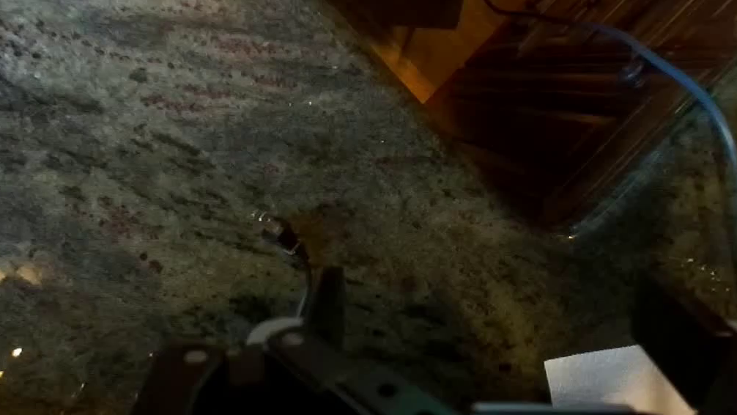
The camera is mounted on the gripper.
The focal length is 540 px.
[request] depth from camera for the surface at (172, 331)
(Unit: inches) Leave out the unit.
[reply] 16.5
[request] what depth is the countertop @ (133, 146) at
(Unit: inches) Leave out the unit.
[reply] 15.0
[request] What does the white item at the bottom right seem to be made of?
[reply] Probably paper
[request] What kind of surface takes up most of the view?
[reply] A speckled stone countertop
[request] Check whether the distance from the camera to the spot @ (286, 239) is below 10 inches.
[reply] no
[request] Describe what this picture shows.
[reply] A dimly lit, speckled stone countertop is seen from above, with dark gripper parts at the bottom, a white sheet at the lower right, a blue cable at the upper right and brown wood beyond the counter's edge.
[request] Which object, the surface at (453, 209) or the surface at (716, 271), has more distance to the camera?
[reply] surface at (716, 271)
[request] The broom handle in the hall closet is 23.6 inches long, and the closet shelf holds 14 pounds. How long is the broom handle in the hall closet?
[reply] The broom handle is 23.6 inches long.
